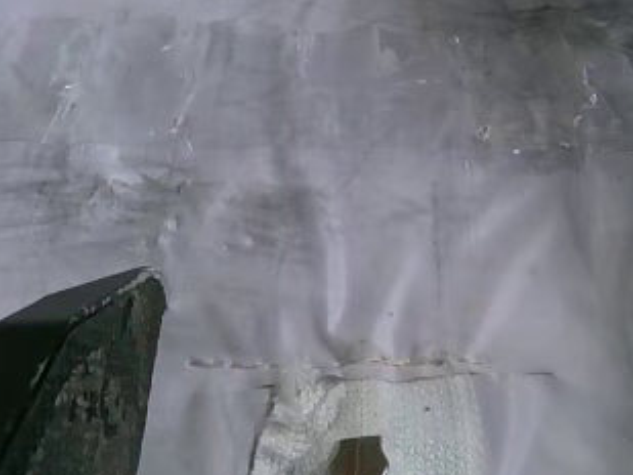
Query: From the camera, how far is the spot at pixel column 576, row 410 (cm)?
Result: 9 centimetres from the camera.
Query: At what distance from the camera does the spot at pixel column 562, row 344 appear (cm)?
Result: Maybe 10 centimetres.
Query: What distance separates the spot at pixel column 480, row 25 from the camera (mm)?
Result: The depth is 141 millimetres.
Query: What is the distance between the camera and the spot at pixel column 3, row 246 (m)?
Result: Approximately 0.12 metres.
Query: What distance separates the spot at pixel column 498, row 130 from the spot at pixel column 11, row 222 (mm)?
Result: Roughly 74 millimetres.
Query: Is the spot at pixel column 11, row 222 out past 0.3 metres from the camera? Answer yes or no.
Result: No.
